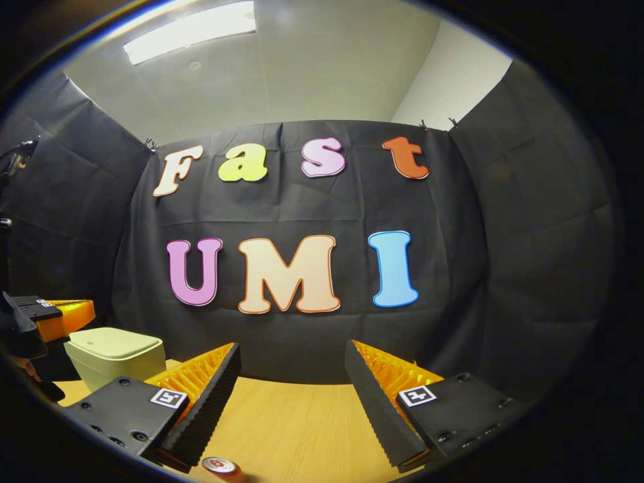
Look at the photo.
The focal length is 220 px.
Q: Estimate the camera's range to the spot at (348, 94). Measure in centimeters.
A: It's roughly 171.5cm from the lens.
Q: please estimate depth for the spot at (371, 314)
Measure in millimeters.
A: Estimated at 679mm.
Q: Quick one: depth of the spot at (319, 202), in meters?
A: The camera is 0.815m from the spot at (319, 202).
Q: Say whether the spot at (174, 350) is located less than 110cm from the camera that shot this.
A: Yep.
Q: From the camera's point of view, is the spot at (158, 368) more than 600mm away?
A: Nope.
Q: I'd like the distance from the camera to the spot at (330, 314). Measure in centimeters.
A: Somewhere near 68.9cm.
